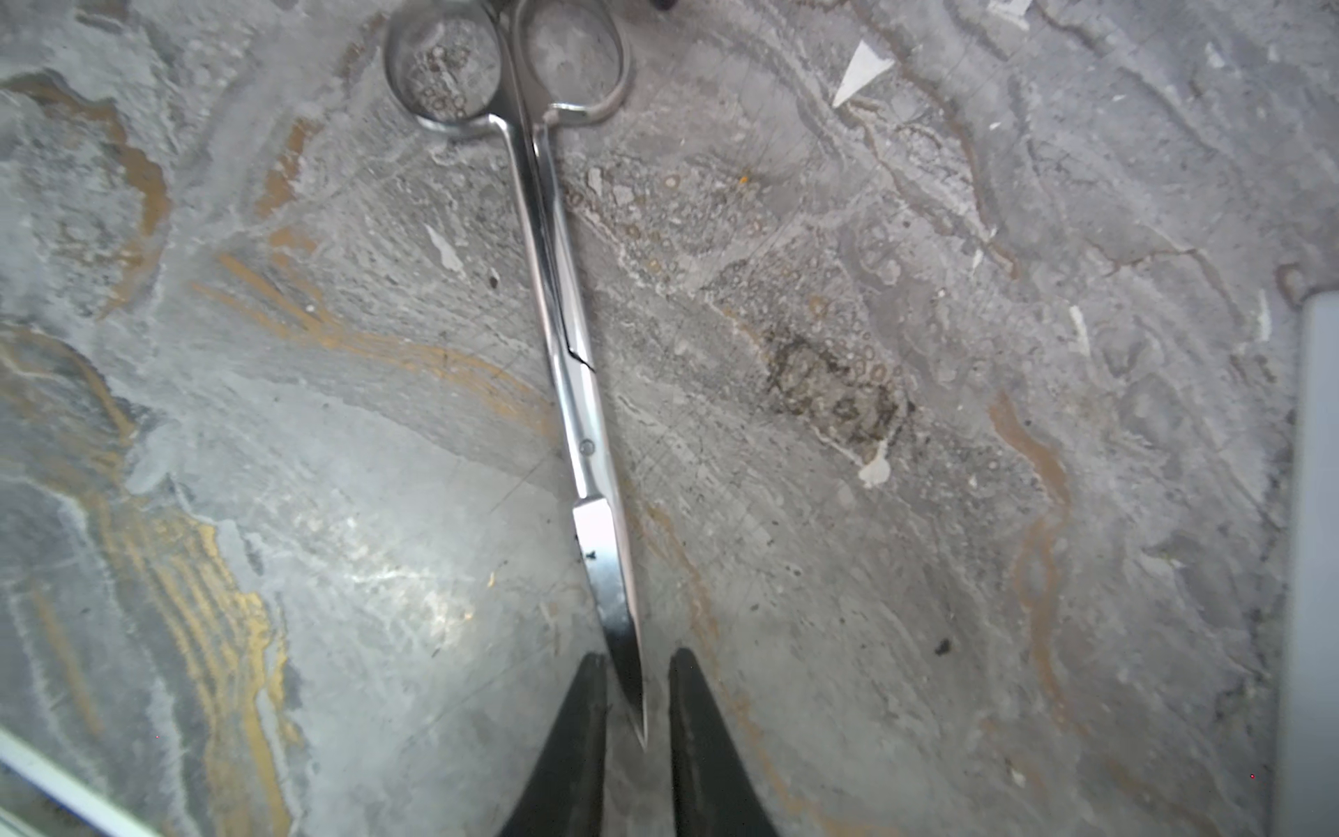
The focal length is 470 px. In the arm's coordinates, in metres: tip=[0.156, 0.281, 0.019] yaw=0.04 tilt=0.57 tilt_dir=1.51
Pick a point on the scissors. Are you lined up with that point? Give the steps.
Scissors: pixel (523, 114)
Where the gripper would land: (629, 662)
Error right in the image ≈ -0.024 m
Error up in the image ≈ 0.116 m
Image right, in the arm's axes = (cos(yaw), sin(yaw)) = (cos(0.04), sin(0.04)) = (0.999, 0.040)
Image up, in the arm's axes = (-sin(yaw), cos(yaw)) = (-0.040, 0.999)
Move = error right × image right + error up × image up = -0.024 × (0.999, 0.040) + 0.116 × (-0.040, 0.999) = (-0.029, 0.115) m
New position = tip + move = (0.156, 0.281) + (-0.029, 0.115) = (0.127, 0.396) m
Length of the move = √((-0.029)² + 0.115²) = 0.119 m
Lined up (within 0.02 m)? 0.119 ≥ 0.02, so no
